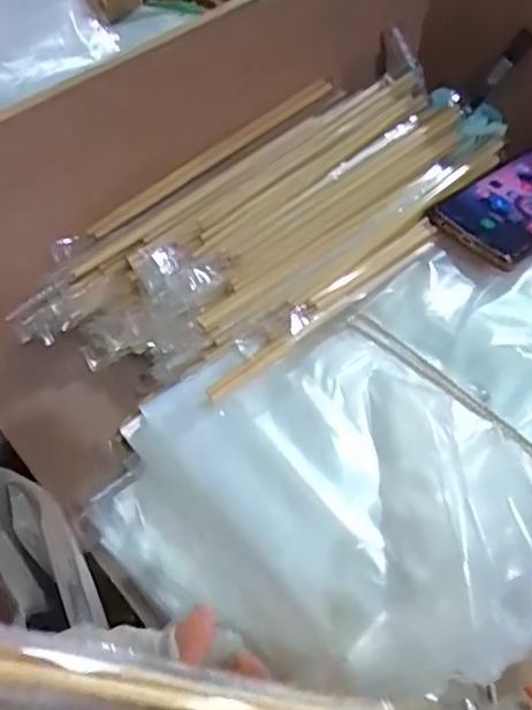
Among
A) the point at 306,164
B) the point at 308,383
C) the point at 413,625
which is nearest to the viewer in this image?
the point at 413,625

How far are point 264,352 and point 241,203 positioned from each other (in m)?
0.129

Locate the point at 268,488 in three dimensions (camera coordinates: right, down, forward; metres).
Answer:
(0.002, 0.078, 0.385)

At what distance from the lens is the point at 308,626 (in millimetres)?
350

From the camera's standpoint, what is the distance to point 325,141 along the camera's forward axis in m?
0.557

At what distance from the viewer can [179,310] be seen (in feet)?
1.569

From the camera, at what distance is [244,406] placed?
0.430 metres

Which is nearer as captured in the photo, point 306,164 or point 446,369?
point 446,369

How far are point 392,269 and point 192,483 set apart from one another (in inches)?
8.39

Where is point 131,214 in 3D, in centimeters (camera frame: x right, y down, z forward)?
(-10.3, -10.6, 51.7)

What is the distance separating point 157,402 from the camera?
0.442m

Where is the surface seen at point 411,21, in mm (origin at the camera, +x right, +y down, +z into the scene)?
(126, -288, 616)

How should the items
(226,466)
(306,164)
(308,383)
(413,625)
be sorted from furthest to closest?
(306,164) → (308,383) → (226,466) → (413,625)

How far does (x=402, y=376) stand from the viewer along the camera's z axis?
438mm

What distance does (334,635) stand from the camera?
1.134ft

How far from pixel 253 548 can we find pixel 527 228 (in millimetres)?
308

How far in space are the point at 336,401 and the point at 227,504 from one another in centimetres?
9.9

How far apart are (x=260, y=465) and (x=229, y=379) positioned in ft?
0.236

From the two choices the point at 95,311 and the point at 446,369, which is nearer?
the point at 446,369

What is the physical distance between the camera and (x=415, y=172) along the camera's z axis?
54.4 centimetres

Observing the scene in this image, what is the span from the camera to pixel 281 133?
566 mm

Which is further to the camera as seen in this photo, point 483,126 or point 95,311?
point 483,126

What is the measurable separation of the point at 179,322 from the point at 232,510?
14.7cm
